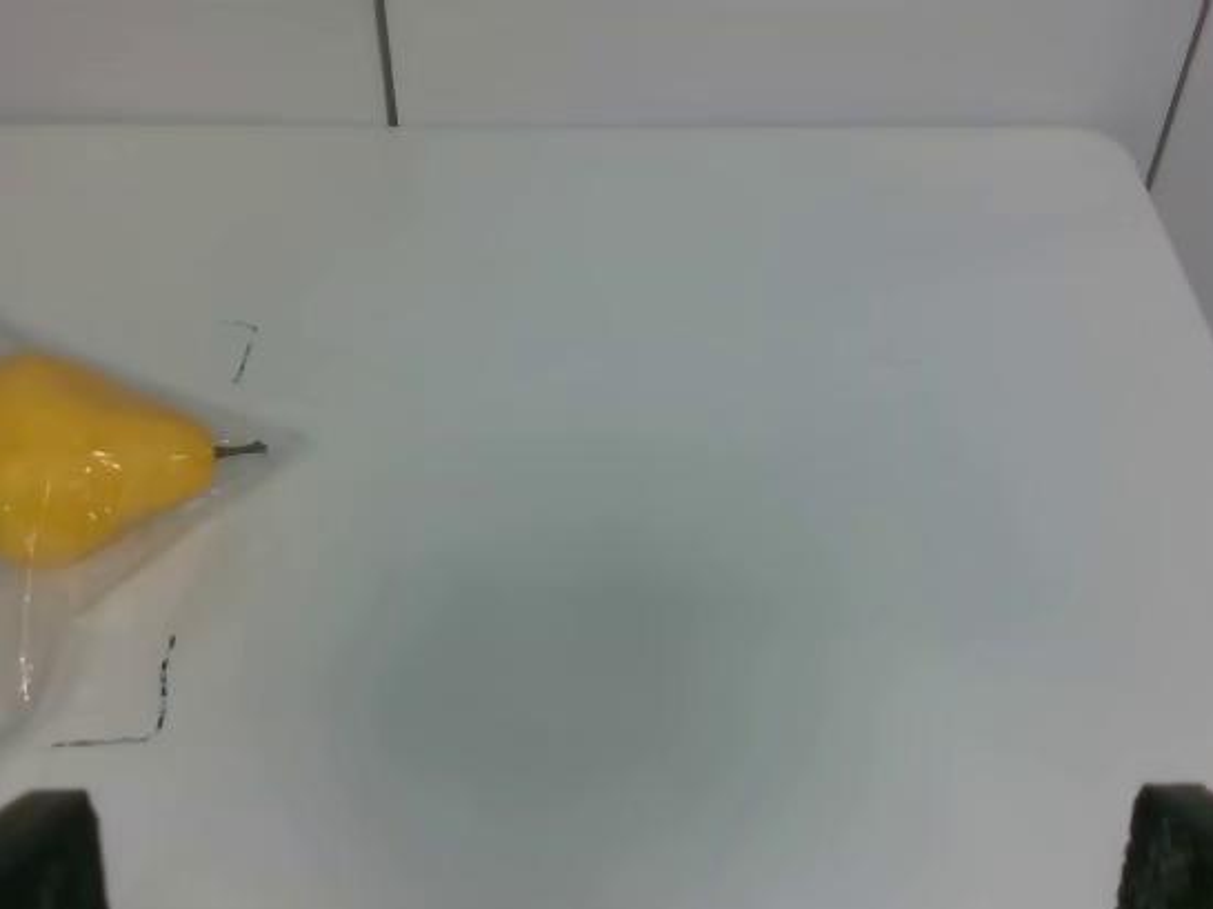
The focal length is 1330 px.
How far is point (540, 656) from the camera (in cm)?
47.0
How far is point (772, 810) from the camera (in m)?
0.43
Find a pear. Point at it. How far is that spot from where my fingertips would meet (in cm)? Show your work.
Where the fingertips would meet: at (614, 885), depth ≈ 12.0 cm
Pear: at (67, 456), depth ≈ 46.5 cm
Forward = object depth − fingertip depth = 46.5 − 12.0 = 34.5 cm
Right of the fingertips ≈ -17.5 cm
Down from the fingertips ≈ -6.0 cm
Straight-line distance = √(forward² + right² + down²) = √(34.5² + (-17.5)² + (-6.0)²) = 39.1 cm
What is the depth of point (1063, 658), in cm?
46.3
